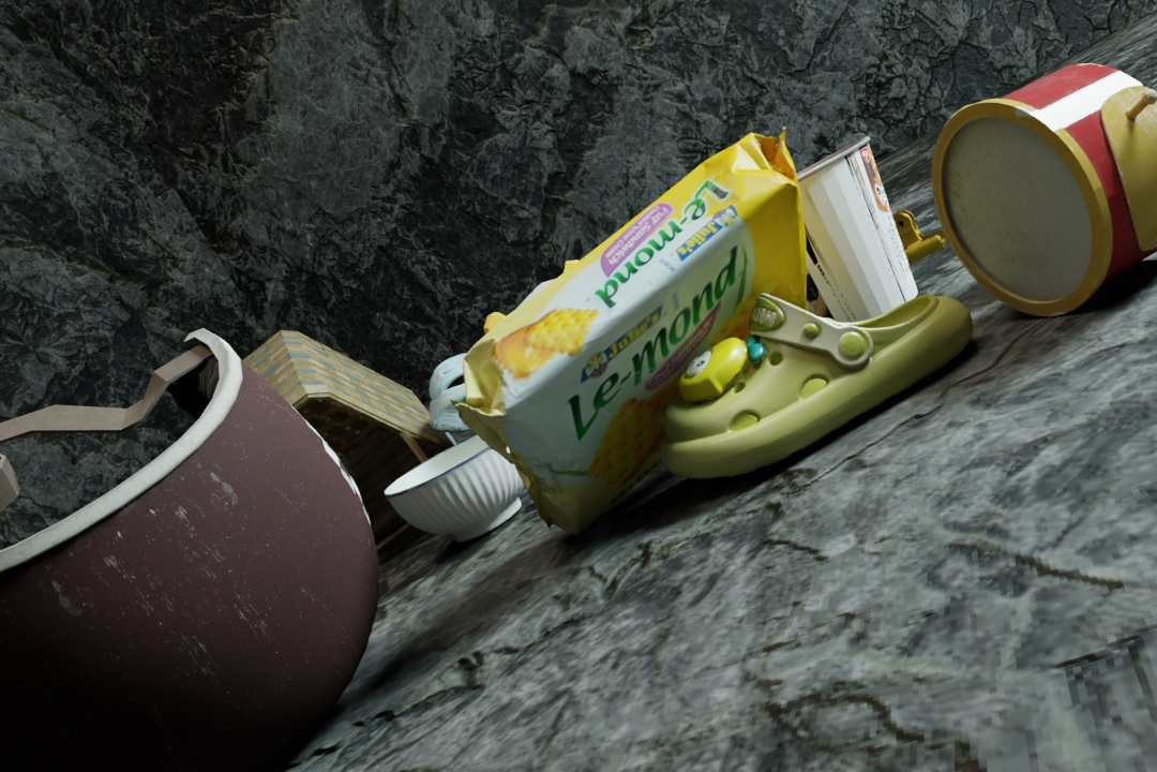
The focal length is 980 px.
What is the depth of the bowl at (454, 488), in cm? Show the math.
Edge pixels: (407, 523), (513, 464)
Real size across the view ≈ 9.6 cm
Size in the image = sqrt((513 - 407)^2 + (523 - 464)^2) = 121 px
Distance = focal length * real size / size in the image = 980 * 9.6 / 121 = 77.8 cm
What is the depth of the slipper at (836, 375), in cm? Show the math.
Edge pixels: (664, 466), (954, 298)
Real size across the view ≈ 18.6 cm
Size in the image = sqrt((954 - 664)^2 + (466 - 298)^2) = 335 px
Distance = focal length * real size / size in the image = 980 * 18.6 / 335 = 54.4 cm
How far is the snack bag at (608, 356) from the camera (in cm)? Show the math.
Edge pixels: (478, 436), (795, 164)
Real size across the view ≈ 25.0 cm
Size in the image = sqrt((795 - 478)^2 + (436 - 164)^2) = 418 px
Distance = focal length * real size / size in the image = 980 * 25.0 / 418 = 58.6 cm
